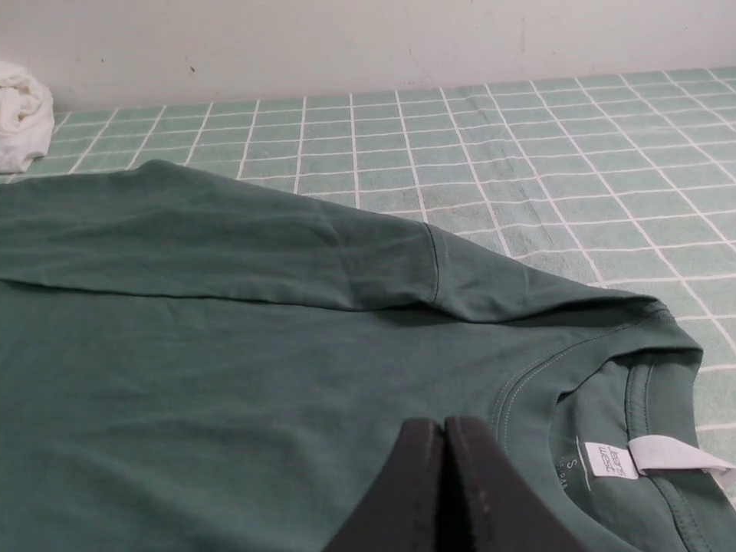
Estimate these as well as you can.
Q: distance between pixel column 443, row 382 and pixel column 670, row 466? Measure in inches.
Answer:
approx 4.6 inches
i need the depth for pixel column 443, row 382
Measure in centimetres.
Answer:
35.7 centimetres or so.
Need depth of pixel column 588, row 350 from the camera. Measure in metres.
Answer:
It's roughly 0.364 metres from the lens.
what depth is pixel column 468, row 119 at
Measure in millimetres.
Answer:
Estimated at 700 millimetres.
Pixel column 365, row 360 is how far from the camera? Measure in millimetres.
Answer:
Maybe 378 millimetres.
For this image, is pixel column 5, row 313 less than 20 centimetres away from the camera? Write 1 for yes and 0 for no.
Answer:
0
